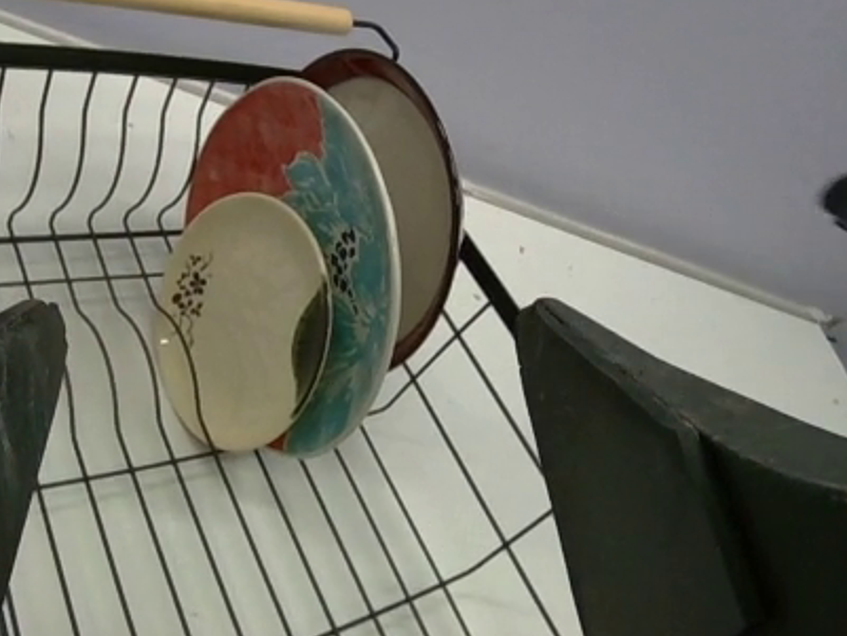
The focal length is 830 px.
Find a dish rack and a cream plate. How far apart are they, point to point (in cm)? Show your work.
Dish rack: at (381, 577), depth: about 48.3 cm
Cream plate: at (243, 298), depth: about 49.4 cm
Offset across the image: about 18.2 cm
Depth offset = 49.4 - 48.3 = 1.1 cm
Straight-line distance = sqrt(offset across the image^2 + depth offset^2) = sqrt(18.2^2 + 1.1^2) = 18.2 cm
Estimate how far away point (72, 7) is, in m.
0.734
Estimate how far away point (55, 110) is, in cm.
65.3
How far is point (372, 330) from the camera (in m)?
0.411
